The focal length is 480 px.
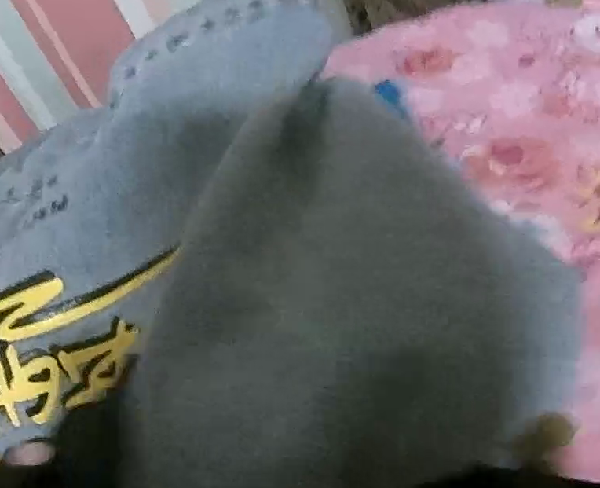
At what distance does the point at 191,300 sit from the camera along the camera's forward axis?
0.116 meters

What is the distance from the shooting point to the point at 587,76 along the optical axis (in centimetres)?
18.5

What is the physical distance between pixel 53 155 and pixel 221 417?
8.18 inches

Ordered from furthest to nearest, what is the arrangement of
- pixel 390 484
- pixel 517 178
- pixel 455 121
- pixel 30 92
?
pixel 30 92 > pixel 455 121 > pixel 517 178 > pixel 390 484

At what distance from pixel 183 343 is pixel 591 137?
0.166 meters

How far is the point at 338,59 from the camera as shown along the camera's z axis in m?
0.269

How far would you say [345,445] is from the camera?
9.4 centimetres

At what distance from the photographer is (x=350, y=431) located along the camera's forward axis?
0.311 ft

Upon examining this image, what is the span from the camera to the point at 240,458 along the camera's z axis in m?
0.094

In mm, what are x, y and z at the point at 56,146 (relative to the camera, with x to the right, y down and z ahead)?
(-140, -56, 250)

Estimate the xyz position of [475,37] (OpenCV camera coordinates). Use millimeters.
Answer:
(97, -111, 232)

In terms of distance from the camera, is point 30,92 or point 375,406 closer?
point 375,406

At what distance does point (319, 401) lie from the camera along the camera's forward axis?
98 millimetres

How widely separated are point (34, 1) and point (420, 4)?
57.2cm

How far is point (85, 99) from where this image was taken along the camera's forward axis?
2.409 feet

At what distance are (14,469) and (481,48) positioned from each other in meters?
0.255

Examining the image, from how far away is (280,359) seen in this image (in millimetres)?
104

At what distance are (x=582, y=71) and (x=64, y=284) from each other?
0.236 meters

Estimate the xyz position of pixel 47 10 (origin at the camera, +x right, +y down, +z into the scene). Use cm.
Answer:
(-38.8, -36.4, 61.1)

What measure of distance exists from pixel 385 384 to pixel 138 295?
80 millimetres

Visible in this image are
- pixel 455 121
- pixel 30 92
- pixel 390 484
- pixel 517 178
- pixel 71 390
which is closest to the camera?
pixel 390 484

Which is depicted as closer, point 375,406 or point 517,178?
point 375,406
